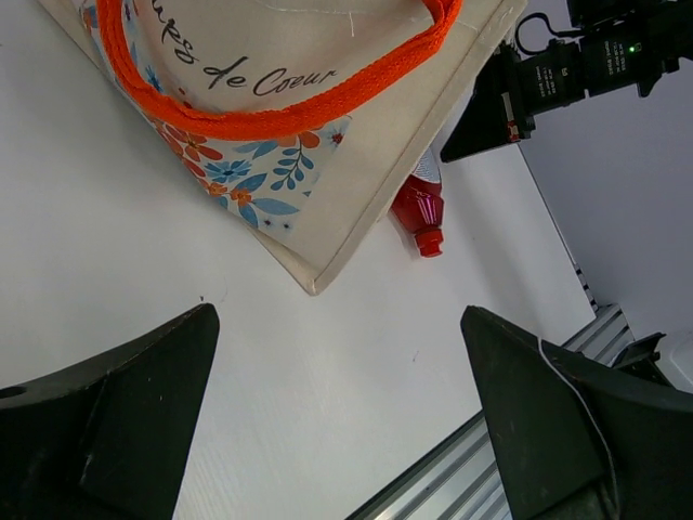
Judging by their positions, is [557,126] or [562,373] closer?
[562,373]

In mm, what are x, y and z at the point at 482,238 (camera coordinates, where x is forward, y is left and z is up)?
(583, -185, 35)

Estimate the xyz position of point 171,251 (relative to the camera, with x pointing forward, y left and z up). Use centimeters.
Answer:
(32.8, 13.8, 0.9)

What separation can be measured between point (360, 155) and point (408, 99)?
5.2 cm

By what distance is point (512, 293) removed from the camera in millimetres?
582

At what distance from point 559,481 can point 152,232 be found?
31.7 centimetres

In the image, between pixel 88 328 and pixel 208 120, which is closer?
pixel 208 120

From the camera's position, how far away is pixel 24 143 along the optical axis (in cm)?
29.3

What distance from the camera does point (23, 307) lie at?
0.262m

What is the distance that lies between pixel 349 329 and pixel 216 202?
0.549 ft

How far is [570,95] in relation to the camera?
1.266 feet

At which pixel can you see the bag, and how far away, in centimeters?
(271,130), 23.4 centimeters

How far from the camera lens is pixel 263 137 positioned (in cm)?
23.8

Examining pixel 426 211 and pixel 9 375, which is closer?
pixel 9 375

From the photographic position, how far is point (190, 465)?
28.7cm

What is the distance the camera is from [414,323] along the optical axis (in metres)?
0.453

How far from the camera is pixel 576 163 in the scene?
760mm

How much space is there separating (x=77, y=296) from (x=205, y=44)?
7.46 inches
